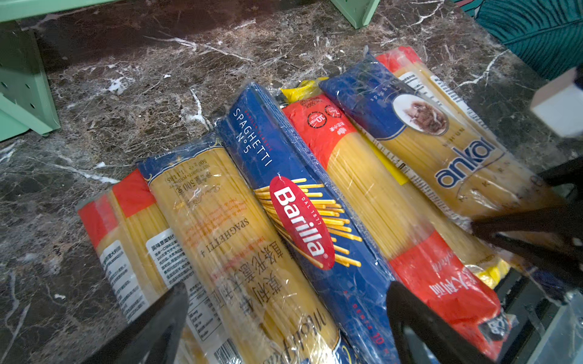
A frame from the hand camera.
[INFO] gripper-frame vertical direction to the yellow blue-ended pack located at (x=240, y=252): down
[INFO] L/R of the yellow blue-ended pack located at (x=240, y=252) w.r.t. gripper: left
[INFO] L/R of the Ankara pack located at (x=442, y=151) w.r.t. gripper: right
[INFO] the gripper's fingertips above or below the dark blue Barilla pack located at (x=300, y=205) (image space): below
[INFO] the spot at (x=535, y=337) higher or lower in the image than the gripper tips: lower
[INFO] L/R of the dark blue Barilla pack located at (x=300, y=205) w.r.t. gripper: right
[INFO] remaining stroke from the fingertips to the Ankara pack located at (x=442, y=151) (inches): 4.7
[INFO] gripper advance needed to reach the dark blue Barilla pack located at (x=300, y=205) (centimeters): 8.4
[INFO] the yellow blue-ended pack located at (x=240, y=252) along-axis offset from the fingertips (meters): 0.063
